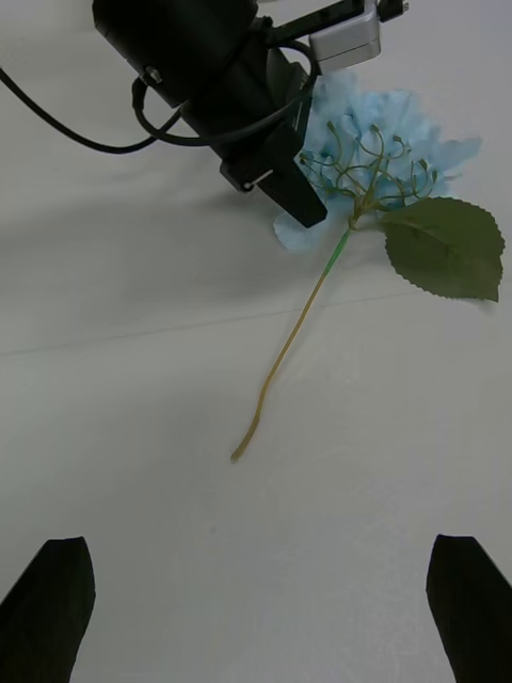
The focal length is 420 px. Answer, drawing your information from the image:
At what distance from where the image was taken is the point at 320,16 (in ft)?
0.829

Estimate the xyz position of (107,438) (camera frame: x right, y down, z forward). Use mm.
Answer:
(-112, 75, 328)

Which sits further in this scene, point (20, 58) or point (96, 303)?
point (20, 58)

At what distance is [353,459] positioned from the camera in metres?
0.306

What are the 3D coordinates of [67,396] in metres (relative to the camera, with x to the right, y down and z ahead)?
(-0.151, 0.044, 0.344)

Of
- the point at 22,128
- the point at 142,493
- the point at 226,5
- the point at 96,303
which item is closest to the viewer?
the point at 226,5

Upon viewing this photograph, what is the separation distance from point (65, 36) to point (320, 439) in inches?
22.91

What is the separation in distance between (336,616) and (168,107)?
50.0 centimetres

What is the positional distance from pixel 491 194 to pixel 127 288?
343 mm

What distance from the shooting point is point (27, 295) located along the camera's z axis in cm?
38.5

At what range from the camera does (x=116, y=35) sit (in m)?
0.238

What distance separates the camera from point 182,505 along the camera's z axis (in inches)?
11.99

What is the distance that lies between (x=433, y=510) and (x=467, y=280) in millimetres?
186

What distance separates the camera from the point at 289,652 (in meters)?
0.265

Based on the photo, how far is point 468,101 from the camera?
1.400ft

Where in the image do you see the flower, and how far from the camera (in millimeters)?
(369, 151), 333 millimeters

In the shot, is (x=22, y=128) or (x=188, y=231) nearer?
(x=188, y=231)

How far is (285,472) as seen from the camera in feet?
1.007
